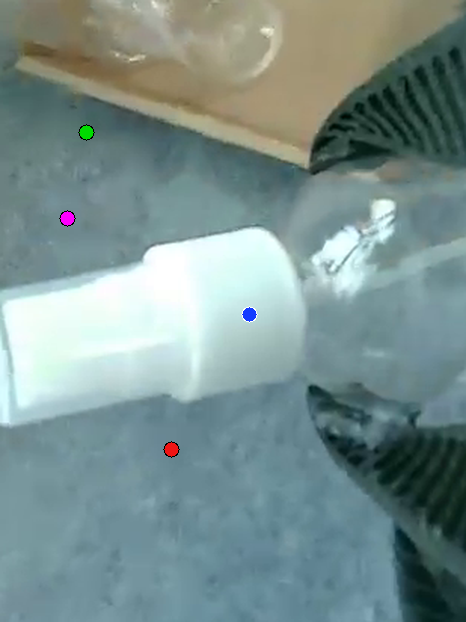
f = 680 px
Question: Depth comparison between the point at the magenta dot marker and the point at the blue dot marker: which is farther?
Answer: point at the magenta dot marker

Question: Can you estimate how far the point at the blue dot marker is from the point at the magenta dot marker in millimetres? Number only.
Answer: 230

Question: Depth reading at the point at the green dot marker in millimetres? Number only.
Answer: 298

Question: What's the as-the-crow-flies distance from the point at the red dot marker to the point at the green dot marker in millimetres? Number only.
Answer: 149

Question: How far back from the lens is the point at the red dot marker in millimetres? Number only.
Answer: 316

